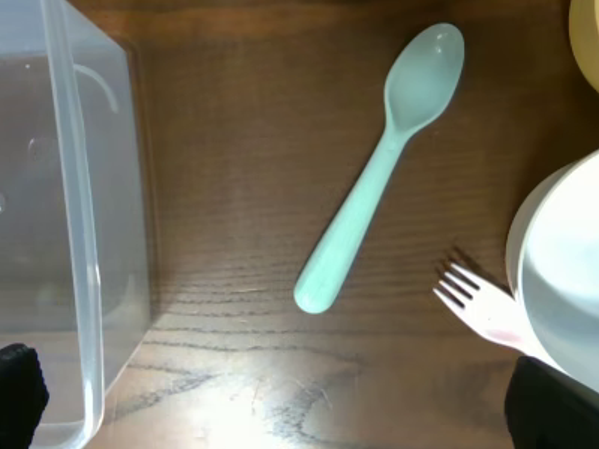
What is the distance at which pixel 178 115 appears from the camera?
0.845ft

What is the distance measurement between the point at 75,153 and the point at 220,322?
139 mm

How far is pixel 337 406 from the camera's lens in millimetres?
276

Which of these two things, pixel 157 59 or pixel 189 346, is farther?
pixel 189 346

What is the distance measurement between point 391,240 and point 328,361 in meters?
0.08

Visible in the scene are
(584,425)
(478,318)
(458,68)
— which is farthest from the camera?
(478,318)

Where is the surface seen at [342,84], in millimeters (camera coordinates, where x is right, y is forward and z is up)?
(22, 253, 73)

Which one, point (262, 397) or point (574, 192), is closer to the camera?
point (574, 192)

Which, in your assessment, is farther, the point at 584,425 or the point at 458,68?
the point at 458,68

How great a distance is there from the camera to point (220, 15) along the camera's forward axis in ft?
0.82

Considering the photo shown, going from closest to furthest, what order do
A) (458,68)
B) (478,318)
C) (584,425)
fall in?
1. (584,425)
2. (458,68)
3. (478,318)

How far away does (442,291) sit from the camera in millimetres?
266

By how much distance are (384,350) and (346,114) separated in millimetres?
130

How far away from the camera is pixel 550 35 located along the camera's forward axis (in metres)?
0.25

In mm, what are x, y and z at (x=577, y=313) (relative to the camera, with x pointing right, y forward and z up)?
(145, 265, -47)

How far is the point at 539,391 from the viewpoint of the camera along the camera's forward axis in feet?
0.28

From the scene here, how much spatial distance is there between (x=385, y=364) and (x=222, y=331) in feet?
0.30

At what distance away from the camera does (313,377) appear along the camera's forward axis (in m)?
0.27

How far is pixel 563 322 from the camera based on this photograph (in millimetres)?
262

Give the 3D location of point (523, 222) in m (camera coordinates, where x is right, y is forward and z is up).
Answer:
(0.103, 0.231, 0.001)

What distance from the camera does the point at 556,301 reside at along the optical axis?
10.38 inches

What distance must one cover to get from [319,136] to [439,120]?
0.06 meters

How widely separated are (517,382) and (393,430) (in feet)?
0.67
